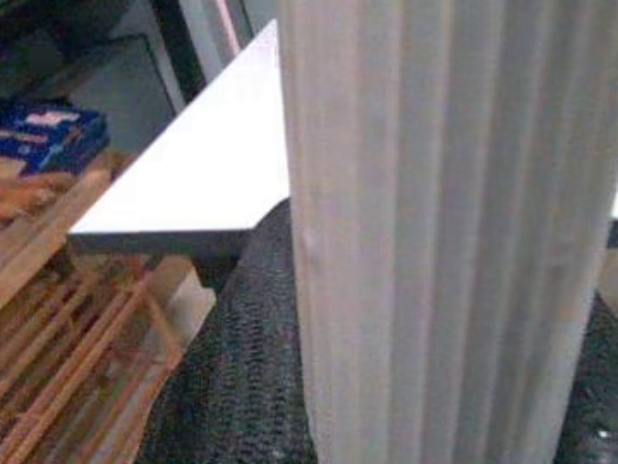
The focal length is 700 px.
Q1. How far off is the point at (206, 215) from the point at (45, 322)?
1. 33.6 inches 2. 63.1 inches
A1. 1

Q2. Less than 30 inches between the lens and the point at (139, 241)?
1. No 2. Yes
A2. 2

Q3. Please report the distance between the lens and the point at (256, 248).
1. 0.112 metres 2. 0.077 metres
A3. 2

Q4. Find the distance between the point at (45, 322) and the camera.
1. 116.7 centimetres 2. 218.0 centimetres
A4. 1

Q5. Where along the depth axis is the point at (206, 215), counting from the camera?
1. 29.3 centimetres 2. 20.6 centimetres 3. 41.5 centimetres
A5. 3

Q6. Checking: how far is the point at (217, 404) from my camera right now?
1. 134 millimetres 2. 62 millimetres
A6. 2

